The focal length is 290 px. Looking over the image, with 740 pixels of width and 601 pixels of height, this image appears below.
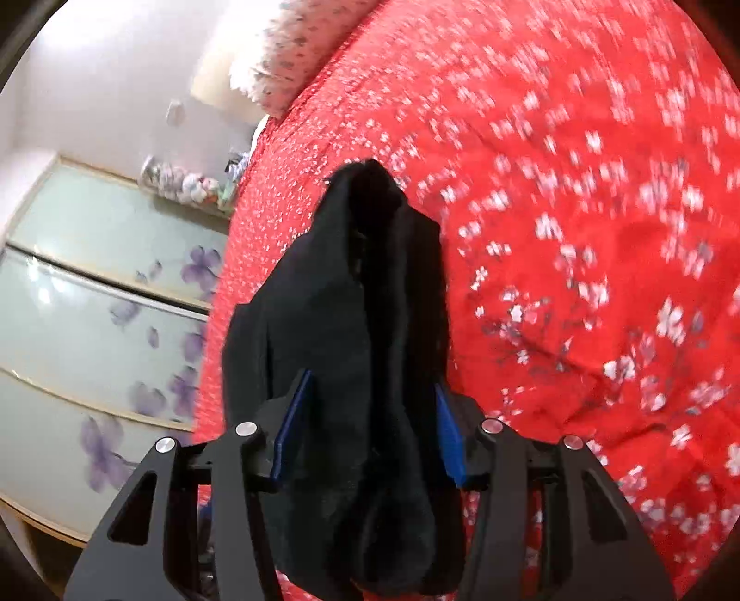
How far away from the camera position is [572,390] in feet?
0.250

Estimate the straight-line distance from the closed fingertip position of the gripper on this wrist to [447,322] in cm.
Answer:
4.4

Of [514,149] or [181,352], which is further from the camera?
[181,352]

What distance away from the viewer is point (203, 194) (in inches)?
67.86

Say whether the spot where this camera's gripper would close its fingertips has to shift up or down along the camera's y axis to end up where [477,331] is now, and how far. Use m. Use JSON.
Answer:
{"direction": "up", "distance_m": 0.024}

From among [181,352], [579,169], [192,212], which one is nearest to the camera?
[579,169]

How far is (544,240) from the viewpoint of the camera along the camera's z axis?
98 millimetres

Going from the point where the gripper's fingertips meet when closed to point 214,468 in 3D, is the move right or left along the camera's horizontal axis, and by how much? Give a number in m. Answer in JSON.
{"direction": "left", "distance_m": 0.041}

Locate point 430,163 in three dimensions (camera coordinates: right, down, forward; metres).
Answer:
(0.041, -0.093, 0.174)

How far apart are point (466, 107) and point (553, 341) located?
0.553 ft

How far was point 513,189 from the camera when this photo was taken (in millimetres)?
114

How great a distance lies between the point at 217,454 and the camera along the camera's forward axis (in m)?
0.062

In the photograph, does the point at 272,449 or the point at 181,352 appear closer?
the point at 272,449

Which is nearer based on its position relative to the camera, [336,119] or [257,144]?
[336,119]

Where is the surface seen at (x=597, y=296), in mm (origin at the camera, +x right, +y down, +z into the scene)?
(78, -2, 75)

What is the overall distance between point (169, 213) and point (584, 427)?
8.061ft

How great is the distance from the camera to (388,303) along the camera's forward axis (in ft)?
0.417

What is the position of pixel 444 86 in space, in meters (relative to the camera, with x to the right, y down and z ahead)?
(0.064, -0.184, 0.188)

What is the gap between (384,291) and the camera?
12.9cm

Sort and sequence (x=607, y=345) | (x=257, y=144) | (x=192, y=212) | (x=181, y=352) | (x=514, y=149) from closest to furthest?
(x=607, y=345) → (x=514, y=149) → (x=257, y=144) → (x=181, y=352) → (x=192, y=212)

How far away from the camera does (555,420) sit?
0.257 ft

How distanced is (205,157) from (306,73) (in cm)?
136.6

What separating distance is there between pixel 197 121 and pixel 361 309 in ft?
6.852

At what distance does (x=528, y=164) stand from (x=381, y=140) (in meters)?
0.173

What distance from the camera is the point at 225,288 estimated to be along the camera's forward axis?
70.5 cm

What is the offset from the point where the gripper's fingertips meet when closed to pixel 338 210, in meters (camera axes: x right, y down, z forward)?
(-0.017, -0.083, 0.010)
